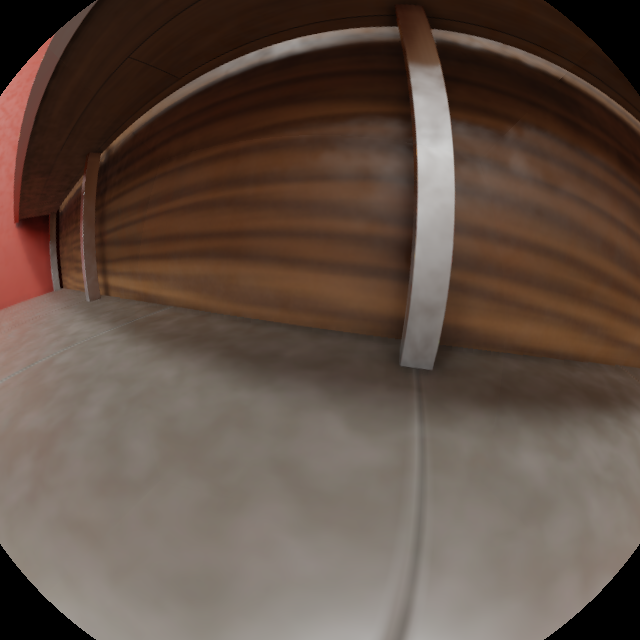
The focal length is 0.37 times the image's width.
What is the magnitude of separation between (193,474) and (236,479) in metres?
0.029

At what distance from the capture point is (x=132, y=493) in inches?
3.20

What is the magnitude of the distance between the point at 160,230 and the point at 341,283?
1.409ft

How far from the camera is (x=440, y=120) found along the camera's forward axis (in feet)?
0.516

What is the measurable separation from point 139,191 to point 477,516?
78.6cm

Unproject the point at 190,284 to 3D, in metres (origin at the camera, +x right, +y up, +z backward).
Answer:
(-0.266, 0.073, -0.431)

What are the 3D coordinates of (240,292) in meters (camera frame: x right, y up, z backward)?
(-0.139, 0.048, -0.394)

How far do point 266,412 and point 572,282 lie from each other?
0.452 m

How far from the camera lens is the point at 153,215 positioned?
1.372 ft

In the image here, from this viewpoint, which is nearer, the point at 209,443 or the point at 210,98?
the point at 209,443

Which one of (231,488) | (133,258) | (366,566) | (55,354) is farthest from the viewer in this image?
(133,258)

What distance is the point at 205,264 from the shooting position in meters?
0.403

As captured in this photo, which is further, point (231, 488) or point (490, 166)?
point (490, 166)

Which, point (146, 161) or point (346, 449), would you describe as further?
point (146, 161)

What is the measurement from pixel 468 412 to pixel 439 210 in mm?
191

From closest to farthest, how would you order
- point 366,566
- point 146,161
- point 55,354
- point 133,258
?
point 366,566, point 55,354, point 146,161, point 133,258

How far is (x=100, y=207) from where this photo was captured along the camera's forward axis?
503mm

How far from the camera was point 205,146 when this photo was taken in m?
0.330

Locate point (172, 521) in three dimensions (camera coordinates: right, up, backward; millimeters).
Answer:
(-79, -108, -75)

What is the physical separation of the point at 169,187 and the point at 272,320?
1.250ft

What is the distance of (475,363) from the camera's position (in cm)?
25.4

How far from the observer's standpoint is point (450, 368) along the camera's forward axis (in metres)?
0.246

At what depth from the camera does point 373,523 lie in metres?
0.088
